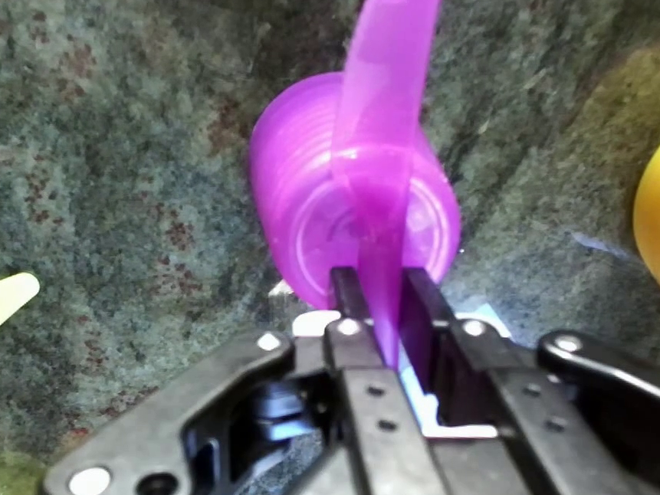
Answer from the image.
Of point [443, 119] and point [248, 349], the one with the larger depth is point [443, 119].
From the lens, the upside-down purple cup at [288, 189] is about 16.5 cm away.
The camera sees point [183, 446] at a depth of 9.0 cm.
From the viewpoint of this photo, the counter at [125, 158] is 23.3 cm away.
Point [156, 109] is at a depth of 22.6 cm.
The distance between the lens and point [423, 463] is 8.0 cm.
